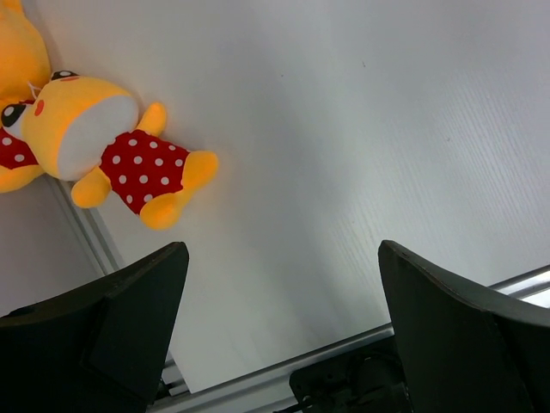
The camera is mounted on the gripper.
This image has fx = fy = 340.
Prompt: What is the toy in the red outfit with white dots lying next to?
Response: Another similar plush toy

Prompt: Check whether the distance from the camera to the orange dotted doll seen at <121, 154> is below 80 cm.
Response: Yes.

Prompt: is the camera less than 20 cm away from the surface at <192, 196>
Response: No.

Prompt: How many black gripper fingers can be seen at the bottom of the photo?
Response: There are two black gripper fingers.

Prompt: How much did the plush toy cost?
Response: Can't tell from the photo

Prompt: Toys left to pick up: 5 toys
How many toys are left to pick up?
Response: There are 5 toys left to pick up.

